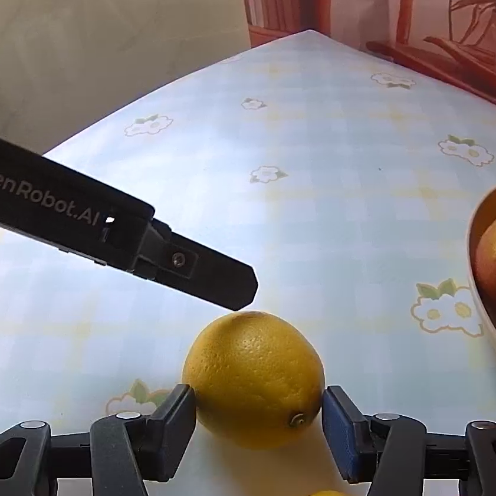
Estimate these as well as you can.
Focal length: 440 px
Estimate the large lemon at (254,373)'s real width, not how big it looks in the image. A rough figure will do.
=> 5 cm.
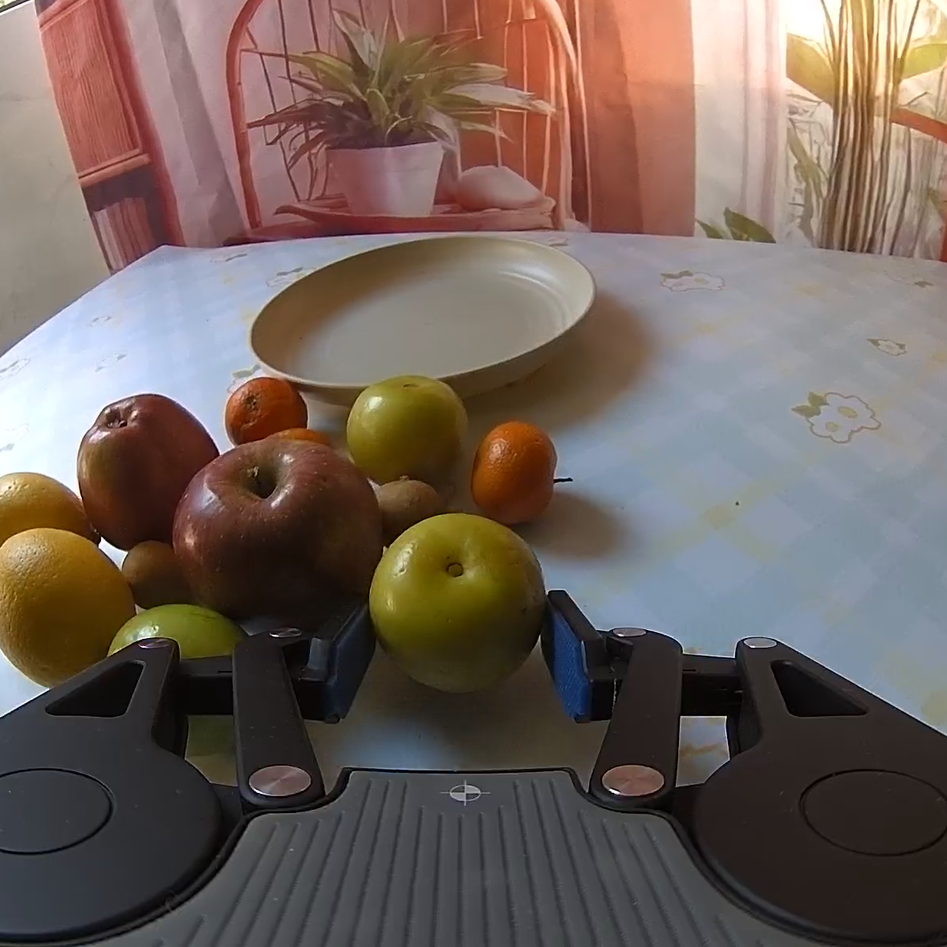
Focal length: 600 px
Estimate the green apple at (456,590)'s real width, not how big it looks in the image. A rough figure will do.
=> 4 cm.
